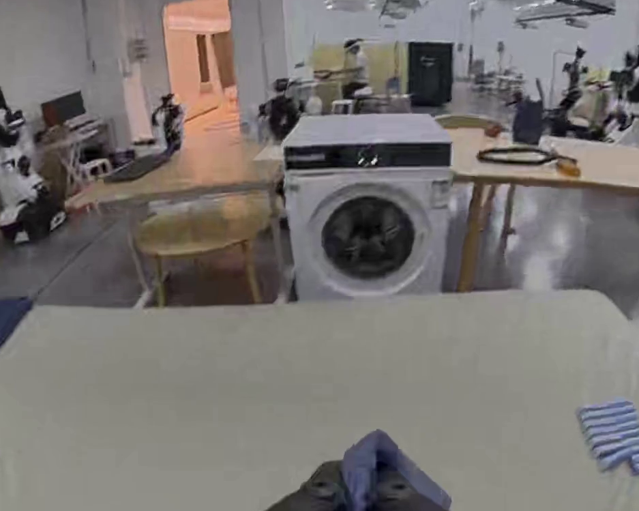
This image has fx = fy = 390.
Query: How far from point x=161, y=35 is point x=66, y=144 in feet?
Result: 9.0
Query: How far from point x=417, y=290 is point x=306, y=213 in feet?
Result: 1.8
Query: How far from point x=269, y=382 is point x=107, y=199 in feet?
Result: 3.8
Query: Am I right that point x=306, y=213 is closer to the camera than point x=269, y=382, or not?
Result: nope
